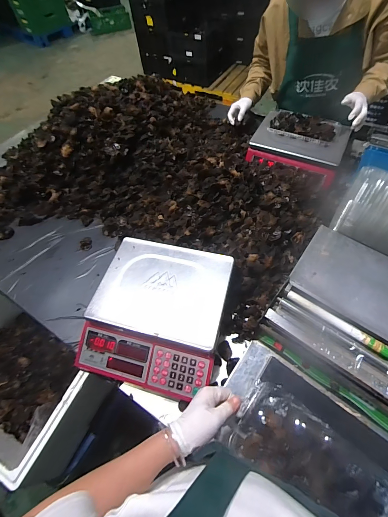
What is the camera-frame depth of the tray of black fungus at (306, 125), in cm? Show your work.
Edge pixels: (271, 120), (336, 135)
Physical size across the line of sight: about 22.7 cm
Apparent size = sqrt((336 - 271)^2 + (135 - 120)^2) = 67 px
Focal length: about 270 px
Distance from the camera = focal length * physical size / apparent size = 270 * 22.7 / 67 = 91.5 cm
